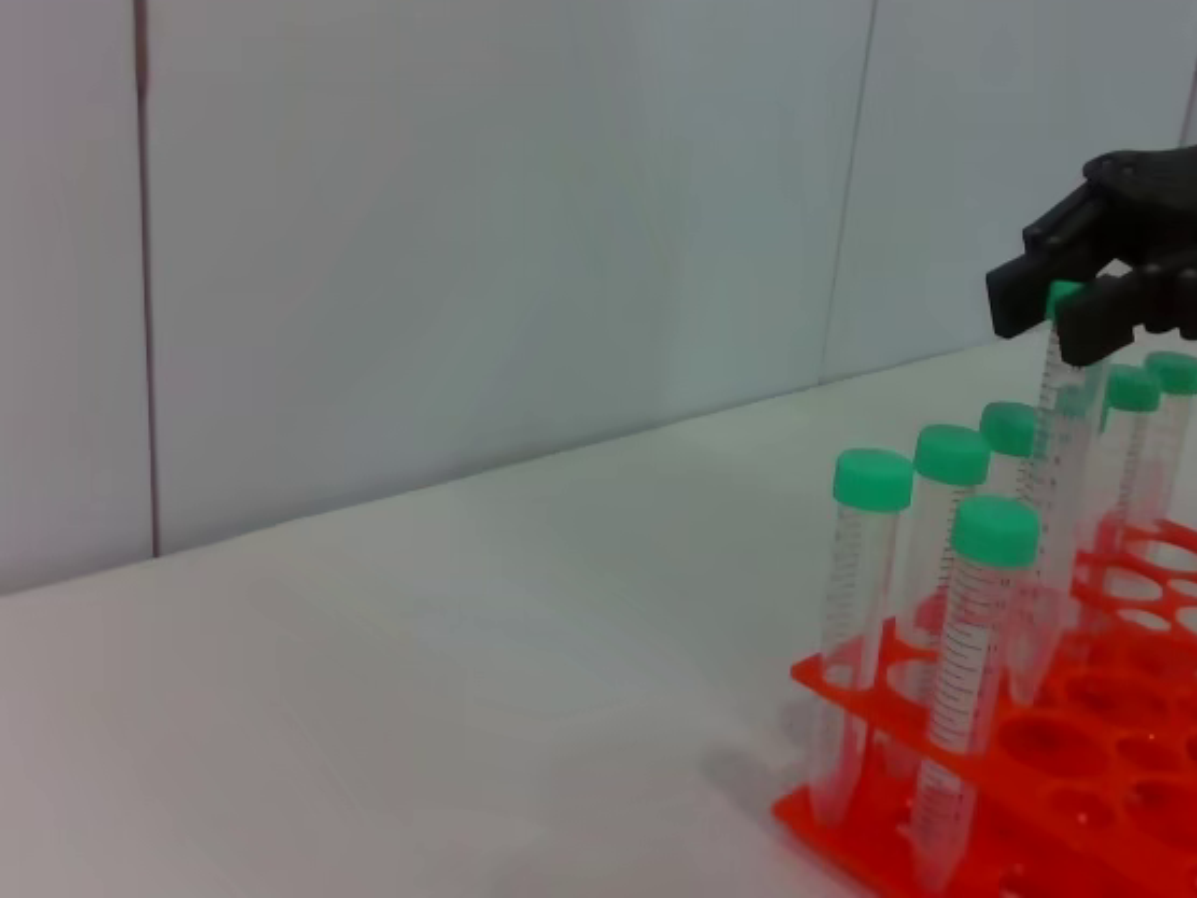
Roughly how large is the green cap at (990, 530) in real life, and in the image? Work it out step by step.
Actual size ≈ 2.1 cm
Edge pixels: (954, 523), (1038, 540)
Size in pixels = √((1038 − 954)² + (540 − 523)²) = 86 px
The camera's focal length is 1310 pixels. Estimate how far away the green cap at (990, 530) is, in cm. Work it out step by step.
Depth = focal length × actual size ÷ size in pixels = 1310 × 2.1 ÷ 86 = 32.0 cm
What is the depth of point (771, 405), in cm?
73.2
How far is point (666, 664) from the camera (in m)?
0.47
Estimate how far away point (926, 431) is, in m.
0.38
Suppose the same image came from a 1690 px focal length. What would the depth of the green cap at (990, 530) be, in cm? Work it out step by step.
Depth = focal length × actual size ÷ size in pixels = 1690 × 2.1 ÷ 86 = 41.3 cm
